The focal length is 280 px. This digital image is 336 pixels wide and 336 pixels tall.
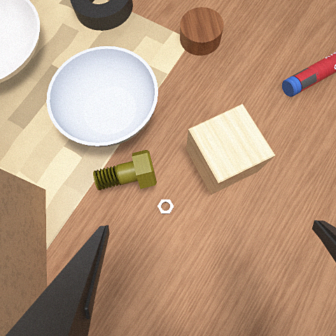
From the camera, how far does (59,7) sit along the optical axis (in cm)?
33.7

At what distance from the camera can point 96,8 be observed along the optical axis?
31.1 cm

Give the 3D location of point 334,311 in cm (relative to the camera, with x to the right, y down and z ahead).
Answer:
(14.0, 12.1, 23.9)

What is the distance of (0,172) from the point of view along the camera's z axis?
20.3cm

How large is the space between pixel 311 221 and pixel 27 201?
0.253 metres

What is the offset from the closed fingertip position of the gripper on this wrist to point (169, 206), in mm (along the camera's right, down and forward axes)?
(-16, 14, 156)

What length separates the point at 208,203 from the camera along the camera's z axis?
10.51 inches

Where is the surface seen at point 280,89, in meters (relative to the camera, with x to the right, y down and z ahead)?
(0.119, -0.082, 0.298)

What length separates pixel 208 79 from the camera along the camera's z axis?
0.304 m

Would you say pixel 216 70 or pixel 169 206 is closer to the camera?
pixel 169 206

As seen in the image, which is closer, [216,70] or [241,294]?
[241,294]

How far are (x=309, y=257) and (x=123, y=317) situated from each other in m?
0.172

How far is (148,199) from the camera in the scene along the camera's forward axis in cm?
26.9

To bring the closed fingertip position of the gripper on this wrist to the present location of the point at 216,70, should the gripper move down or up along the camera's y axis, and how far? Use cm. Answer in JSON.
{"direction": "up", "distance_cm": 13.0}

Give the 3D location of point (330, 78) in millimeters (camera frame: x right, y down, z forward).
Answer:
(173, -95, 301)

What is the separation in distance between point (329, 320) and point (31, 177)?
299 millimetres

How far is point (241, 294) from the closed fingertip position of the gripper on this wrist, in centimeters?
16.6

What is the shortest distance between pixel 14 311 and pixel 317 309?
239mm

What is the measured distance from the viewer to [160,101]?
0.299 metres

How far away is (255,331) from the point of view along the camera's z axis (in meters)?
0.236

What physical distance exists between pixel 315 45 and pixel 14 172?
348 mm

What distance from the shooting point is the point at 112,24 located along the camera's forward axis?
320 millimetres

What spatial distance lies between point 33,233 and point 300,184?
247 mm
